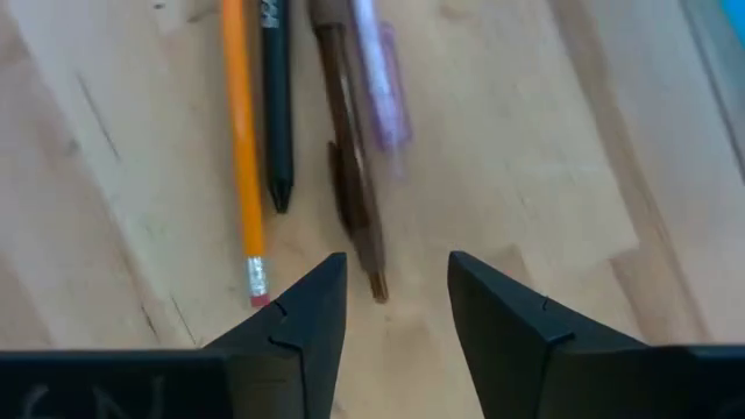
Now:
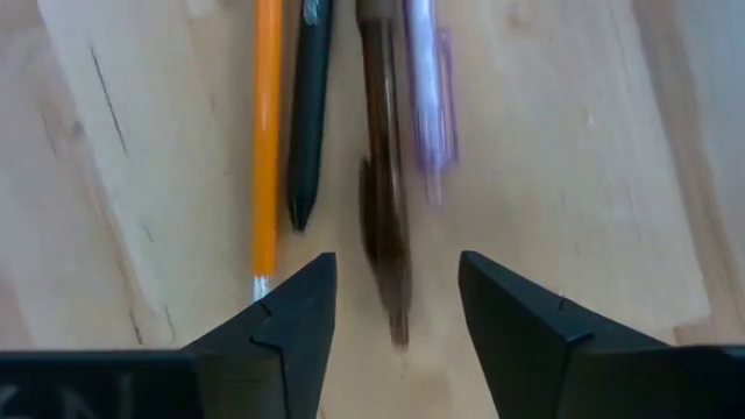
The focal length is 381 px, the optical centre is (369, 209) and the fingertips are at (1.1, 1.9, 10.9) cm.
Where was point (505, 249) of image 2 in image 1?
[461, 210]
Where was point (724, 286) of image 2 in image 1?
[649, 222]
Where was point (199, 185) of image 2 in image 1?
[189, 183]
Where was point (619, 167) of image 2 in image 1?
[550, 130]
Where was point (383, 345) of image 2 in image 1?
[366, 303]
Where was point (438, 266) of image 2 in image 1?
[406, 229]
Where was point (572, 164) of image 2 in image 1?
[509, 132]
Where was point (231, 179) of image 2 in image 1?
[217, 175]
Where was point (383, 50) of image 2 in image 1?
[337, 52]
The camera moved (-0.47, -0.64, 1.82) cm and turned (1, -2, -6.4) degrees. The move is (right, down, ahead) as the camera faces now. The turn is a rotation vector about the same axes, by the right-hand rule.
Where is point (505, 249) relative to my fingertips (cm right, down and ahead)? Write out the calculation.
Match in image 1: (461, 210)
Lens distortion: small
Corrected for the turn = (461, 210) rotated by (-1, 2, 6.4) degrees = (474, 228)
Parallax in x = 474 − 505 = -31 px
Pixels from centre = 474 − 369 = 105 px
Depth = (focal length × move right − pixels from centre × move ahead) ÷ parallax = (381 × (-0.47) − 105 × 1.82) ÷ (-31) = (-179.07 − 191.1) ÷ (-31) = -370.17 ÷ (-31) = 11.9 cm
Right of the camera = (x − centre x) × depth ÷ focal length = (505 − 369) × 11.9 ÷ 381 = 4.2 cm
Down from the camera = (y − centre y) × depth ÷ focal length = (249 − 209) × 11.9 ÷ 381 = 1.2 cm
From the fingertips = (right, down, depth) − fingertips = (4.2, 1.2, 11.9) − (1.1, 1.9, 10.9) = (3.1, -0.7, 1.0) cm
Would the fingertips close on that exact spot? maybe
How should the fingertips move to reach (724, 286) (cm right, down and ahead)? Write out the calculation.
Match in image 1: (649, 222)
Lens distortion: small
Corrected for the turn = (649, 222) rotated by (-1, 2, 6.4) degrees = (667, 262)
Parallax in x = 667 − 724 = -57 px
Pixels from centre = 667 − 369 = 298 px
Depth = (focal length × move right − pixels from centre × move ahead) ÷ parallax = (381 × (-0.47) − 298 × 1.82) ÷ (-57) = (-179.07 − 542.36) ÷ (-57) = -721.43 ÷ (-57) = 12.7 cm
Right of the camera ≈ 12.0 cm
Down from the camera ≈ 2.6 cm
From the fingertips = (right, down, depth) − fingertips = (12.0, 2.6, 12.7) − (1.1, 1.9, 10.9) = (10.9, 0.7, 1.8) cm
Would the fingertips close on that exact spot? no
